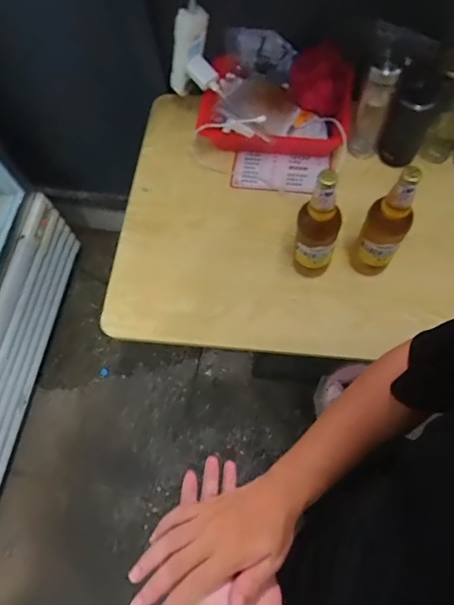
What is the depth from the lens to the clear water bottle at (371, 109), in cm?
81.2
